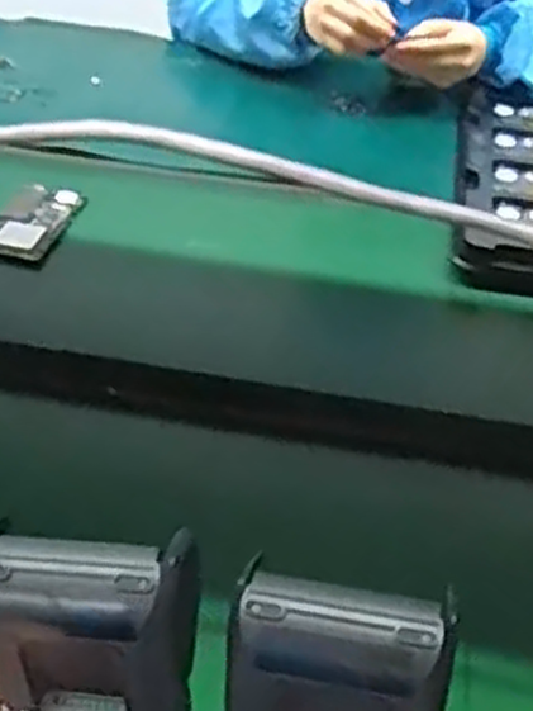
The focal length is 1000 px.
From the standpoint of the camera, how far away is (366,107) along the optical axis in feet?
3.98

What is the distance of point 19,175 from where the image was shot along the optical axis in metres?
1.05

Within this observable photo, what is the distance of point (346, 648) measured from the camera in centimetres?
31.7

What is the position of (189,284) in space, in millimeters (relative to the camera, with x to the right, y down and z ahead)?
(-83, -73, 1071)

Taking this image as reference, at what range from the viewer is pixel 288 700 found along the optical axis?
0.33m

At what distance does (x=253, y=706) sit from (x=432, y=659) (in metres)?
0.07

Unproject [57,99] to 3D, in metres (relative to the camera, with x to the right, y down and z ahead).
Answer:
(-0.234, -0.281, 1.140)

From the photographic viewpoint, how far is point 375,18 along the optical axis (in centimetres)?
110.5

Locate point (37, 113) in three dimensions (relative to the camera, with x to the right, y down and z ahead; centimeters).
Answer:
(-25.4, -26.3, 112.4)

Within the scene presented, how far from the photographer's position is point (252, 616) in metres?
0.32

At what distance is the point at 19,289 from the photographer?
1.07 meters

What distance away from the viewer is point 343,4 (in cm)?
108.3

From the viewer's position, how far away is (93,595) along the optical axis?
0.32 metres
